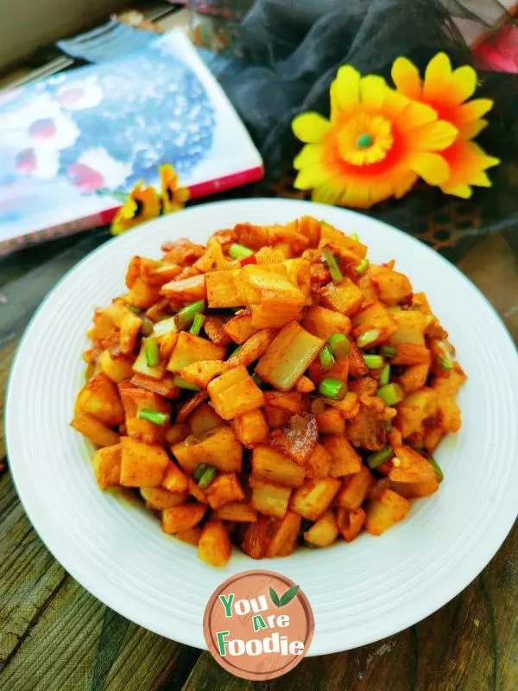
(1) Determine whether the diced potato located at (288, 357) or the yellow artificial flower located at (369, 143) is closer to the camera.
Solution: The diced potato
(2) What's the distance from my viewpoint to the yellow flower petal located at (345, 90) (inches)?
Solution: 20.1 in
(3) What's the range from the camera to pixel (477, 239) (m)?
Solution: 0.526 m
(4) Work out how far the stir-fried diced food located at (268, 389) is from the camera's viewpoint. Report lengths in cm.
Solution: 38.4 cm
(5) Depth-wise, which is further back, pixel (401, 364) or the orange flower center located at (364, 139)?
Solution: The orange flower center located at (364, 139)
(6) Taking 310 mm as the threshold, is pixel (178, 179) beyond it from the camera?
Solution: Yes
